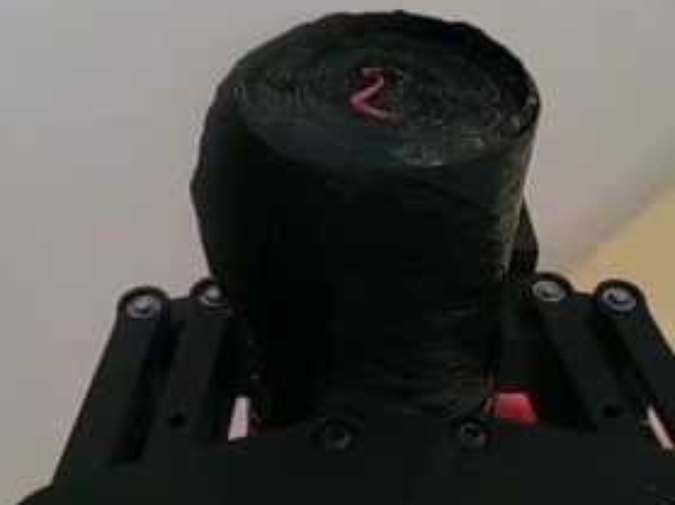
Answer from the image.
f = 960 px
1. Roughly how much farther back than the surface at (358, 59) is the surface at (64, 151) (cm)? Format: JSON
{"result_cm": 24.5}
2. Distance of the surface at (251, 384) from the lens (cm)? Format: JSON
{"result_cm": 16.0}
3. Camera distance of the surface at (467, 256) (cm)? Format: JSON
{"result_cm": 14.0}
